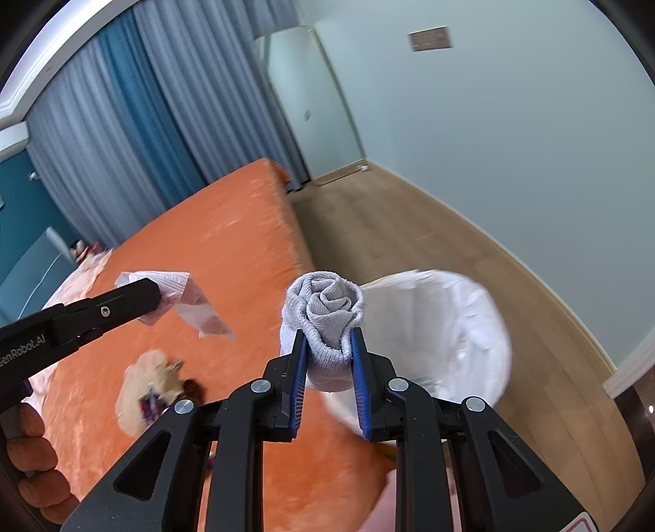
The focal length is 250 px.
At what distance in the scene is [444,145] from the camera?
96.4 centimetres

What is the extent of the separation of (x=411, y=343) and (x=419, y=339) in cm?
1.9

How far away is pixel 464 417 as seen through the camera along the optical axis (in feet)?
0.204

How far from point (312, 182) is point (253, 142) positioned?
61.4 cm

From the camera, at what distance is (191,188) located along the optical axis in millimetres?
1779

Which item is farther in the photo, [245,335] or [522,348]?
[522,348]

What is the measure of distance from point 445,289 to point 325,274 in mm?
279

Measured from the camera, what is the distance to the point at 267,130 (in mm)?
1715

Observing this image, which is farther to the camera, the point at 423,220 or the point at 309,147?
the point at 309,147

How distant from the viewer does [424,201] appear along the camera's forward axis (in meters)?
1.366

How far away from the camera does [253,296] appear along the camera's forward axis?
0.500 m

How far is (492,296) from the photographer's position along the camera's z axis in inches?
32.82

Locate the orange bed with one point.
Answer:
(213, 228)

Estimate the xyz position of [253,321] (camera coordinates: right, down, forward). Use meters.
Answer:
(-0.139, 0.085, 0.449)

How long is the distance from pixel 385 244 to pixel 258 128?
136.3 centimetres

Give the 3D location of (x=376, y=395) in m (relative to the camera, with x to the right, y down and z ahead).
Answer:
(0.015, 0.039, 0.076)

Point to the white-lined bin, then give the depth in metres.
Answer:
(450, 327), 0.374 metres

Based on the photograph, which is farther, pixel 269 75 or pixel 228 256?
pixel 269 75

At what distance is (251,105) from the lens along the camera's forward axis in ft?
5.121
